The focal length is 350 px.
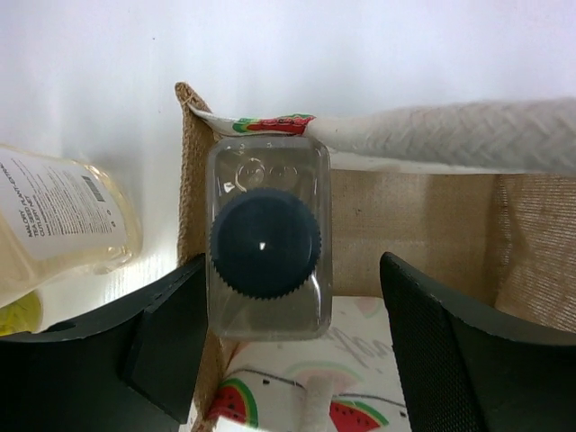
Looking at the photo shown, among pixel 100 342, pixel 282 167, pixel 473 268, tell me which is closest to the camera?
pixel 100 342

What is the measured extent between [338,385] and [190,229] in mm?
108

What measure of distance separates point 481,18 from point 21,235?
1.169 feet

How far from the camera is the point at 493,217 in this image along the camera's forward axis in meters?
0.28

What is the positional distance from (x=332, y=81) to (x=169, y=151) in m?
0.15

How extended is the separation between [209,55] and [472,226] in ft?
0.85

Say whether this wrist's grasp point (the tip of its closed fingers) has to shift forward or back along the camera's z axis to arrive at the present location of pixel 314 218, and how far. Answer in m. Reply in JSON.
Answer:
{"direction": "back", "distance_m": 0.031}

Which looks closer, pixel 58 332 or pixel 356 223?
pixel 58 332

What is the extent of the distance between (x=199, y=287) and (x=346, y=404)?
94 millimetres

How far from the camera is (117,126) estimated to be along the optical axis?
0.955ft

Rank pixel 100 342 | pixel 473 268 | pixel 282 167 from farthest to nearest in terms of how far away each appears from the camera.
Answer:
pixel 473 268 → pixel 282 167 → pixel 100 342

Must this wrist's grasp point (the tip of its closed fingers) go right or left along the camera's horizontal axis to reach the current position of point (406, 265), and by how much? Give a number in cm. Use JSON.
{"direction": "right", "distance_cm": 4.1}

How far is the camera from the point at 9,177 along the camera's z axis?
172 millimetres

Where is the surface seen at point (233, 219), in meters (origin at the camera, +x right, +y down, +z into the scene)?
(-0.019, 0.001, 0.112)

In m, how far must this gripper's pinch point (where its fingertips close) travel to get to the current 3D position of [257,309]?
0.03

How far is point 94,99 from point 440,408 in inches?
12.71

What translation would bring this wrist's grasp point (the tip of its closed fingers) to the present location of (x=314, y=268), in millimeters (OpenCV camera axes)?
(6, -2, -34)

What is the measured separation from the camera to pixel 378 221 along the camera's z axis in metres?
0.29

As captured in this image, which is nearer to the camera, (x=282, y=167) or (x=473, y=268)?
(x=282, y=167)

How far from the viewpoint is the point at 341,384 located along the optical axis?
0.17 meters

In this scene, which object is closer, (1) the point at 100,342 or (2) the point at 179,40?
(1) the point at 100,342

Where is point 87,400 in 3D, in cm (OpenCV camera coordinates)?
(-3.8, 3.4, 6.4)

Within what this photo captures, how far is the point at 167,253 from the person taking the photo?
29.1 cm

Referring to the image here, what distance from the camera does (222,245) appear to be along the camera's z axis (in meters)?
0.11

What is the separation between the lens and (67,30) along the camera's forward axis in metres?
0.29

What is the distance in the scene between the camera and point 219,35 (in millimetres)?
290

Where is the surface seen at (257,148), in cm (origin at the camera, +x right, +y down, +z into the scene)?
(-1.3, -2.6, 13.1)
